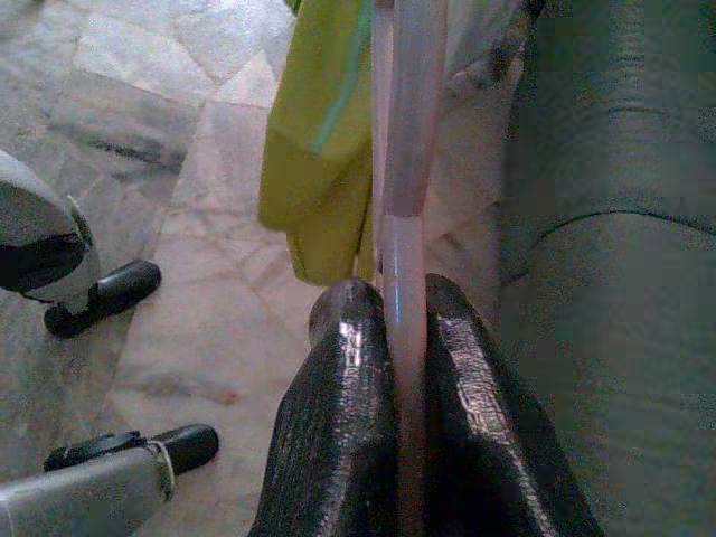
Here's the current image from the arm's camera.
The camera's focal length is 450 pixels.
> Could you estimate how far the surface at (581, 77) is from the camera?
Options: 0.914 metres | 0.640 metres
0.640 metres
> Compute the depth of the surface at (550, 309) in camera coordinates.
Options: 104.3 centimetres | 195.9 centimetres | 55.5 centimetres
55.5 centimetres
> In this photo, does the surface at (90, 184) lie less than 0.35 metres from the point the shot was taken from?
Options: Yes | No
No
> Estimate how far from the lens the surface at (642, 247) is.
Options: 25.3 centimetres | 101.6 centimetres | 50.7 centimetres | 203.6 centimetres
50.7 centimetres
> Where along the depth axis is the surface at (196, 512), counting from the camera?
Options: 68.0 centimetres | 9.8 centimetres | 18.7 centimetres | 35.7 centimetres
68.0 centimetres
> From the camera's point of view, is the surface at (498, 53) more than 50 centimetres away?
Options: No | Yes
Yes
